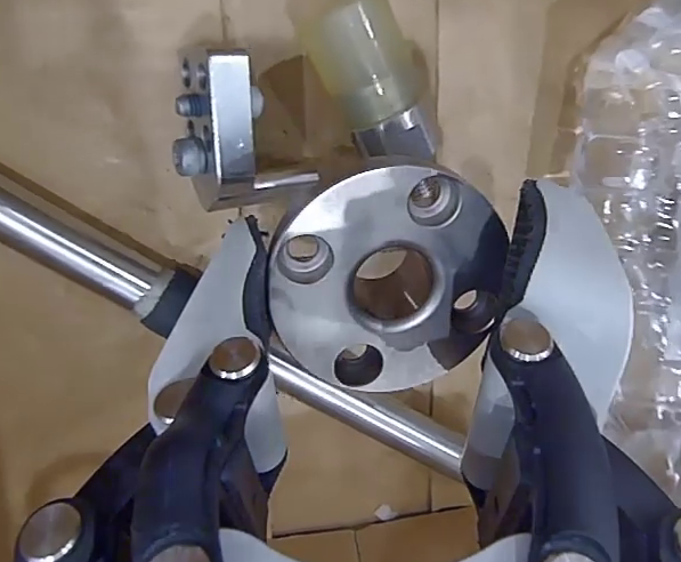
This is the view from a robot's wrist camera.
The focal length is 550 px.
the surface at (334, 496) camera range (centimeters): 21.5
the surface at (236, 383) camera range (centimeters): 8.5
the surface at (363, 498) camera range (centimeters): 21.7
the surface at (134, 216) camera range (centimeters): 16.4
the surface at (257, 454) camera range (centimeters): 8.8
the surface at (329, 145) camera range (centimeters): 16.1
